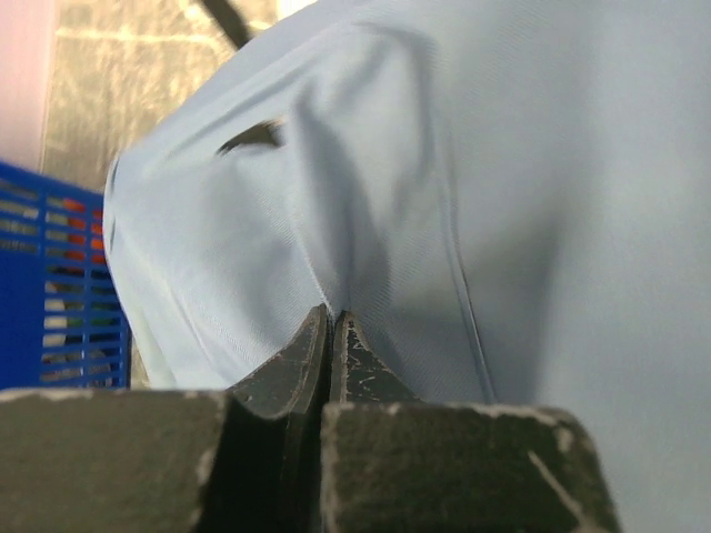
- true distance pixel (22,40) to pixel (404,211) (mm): 664
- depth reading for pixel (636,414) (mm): 174
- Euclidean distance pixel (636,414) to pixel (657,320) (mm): 39
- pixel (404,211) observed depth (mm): 195
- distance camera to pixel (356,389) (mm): 81
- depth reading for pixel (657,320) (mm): 176
